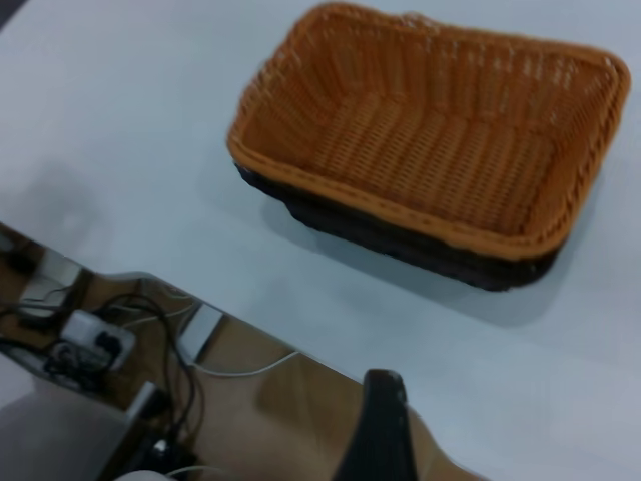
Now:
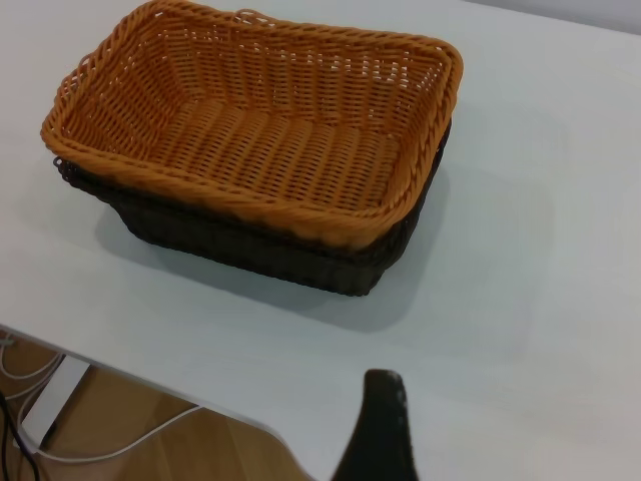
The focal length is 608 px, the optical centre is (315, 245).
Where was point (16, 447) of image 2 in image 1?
[175, 358]
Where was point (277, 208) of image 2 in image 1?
[432, 230]
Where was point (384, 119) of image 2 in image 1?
[540, 120]
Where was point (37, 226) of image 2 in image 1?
[213, 205]
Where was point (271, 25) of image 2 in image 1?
[435, 29]
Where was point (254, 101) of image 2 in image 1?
[411, 97]
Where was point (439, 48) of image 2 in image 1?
[607, 61]
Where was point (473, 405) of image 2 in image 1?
[605, 411]
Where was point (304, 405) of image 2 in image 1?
[443, 392]
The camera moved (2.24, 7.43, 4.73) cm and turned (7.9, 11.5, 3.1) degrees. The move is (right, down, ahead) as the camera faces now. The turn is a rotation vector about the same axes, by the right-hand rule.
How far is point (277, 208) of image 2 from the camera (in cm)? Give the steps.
In image 1: (432, 230)
Lens distortion: small
Without the rotation = (432, 230) rotated by (-7.9, -11.5, -3.1) degrees = (310, 311)
Shift in y = 311 - 208 = 103 px
Pixels from centre = 311 - 245 = 66 px
Depth = (focal length * move down - pixels from centre * move ahead) / shift = (608 * 7.43 - 66 * 4.73) / 103 = (4517.44 - 312.18) / 103 = 4205.26 / 103 = 40.8 cm
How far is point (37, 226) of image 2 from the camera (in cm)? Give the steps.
In image 1: (213, 205)
Lens distortion: small
Without the rotation = (213, 205) rotated by (-7.9, -11.5, -3.1) degrees = (81, 299)
Shift in y = 299 - 226 = 73 px
Pixels from centre = 299 - 245 = 54 px
Depth = (focal length * move down - pixels from centre * move ahead) / shift = (608 * 7.43 - 54 * 4.73) / 73 = (4517.44 - 255.42) / 73 = 4262.02 / 73 = 58.4 cm
